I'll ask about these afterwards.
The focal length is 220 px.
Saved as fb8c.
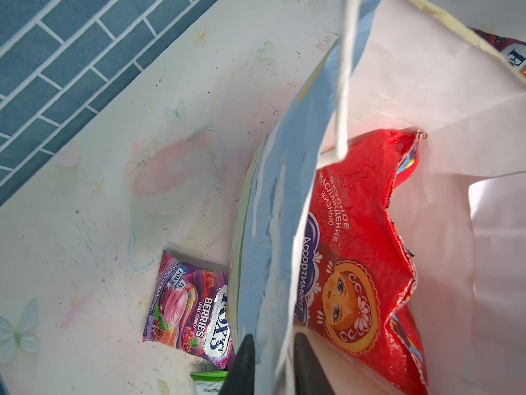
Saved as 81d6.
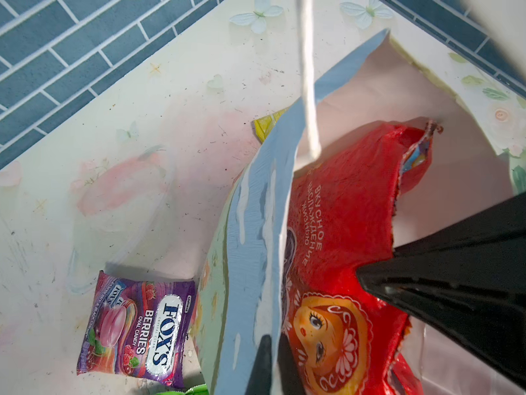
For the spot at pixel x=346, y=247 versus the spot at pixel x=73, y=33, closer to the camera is the spot at pixel x=346, y=247.
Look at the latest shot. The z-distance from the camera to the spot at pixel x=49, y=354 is 13.4 in.
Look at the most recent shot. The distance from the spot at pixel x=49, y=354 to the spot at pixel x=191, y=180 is 13.1 in.
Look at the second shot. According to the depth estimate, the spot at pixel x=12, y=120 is 17.5 in from the camera.
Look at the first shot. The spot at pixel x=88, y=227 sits 16.7 in from the camera.
